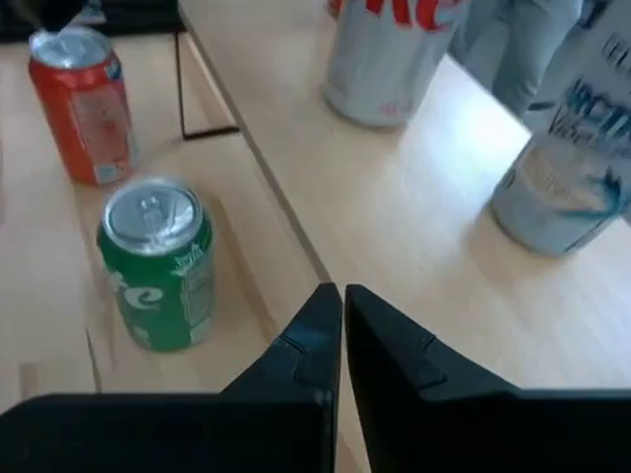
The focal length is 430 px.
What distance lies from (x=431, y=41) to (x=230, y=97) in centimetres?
12.4

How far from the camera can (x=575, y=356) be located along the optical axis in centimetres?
19.8

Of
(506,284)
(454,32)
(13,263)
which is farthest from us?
(13,263)

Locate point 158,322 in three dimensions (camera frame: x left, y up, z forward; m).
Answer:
(0.098, -0.053, 0.264)

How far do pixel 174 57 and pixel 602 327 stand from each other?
20.83 inches

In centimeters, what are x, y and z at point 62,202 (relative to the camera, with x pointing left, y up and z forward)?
(22.3, 3.0, 37.1)

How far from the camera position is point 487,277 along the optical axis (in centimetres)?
21.7

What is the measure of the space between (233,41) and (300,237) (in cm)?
17.4

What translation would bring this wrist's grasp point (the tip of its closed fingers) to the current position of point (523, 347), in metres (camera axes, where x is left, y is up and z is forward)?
(-0.086, -0.033, 0.087)

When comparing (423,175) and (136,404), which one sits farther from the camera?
(423,175)

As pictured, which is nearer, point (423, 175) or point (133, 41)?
point (423, 175)

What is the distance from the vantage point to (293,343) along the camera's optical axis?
7.3 centimetres

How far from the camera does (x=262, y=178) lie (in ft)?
1.418

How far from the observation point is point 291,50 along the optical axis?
0.315m

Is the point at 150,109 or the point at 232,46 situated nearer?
the point at 232,46

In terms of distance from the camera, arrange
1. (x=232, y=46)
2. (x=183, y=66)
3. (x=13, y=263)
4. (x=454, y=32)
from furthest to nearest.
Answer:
1. (x=183, y=66)
2. (x=13, y=263)
3. (x=232, y=46)
4. (x=454, y=32)

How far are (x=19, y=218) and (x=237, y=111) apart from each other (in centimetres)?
22.8

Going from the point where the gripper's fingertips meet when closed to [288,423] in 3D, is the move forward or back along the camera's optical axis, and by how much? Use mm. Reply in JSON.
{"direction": "back", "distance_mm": 74}

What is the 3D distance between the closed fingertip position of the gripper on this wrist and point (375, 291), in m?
0.095

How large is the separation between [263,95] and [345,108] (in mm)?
53

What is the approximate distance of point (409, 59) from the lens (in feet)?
0.794

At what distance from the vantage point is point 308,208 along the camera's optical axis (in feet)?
0.739

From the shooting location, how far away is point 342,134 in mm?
266

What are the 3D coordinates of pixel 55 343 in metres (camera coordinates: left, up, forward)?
(0.184, -0.076, 0.298)

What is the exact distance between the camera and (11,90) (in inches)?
17.53

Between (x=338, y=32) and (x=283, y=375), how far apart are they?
242mm

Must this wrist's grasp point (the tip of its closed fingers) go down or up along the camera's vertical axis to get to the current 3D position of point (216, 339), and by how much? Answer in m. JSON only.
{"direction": "down", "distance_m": 0.060}
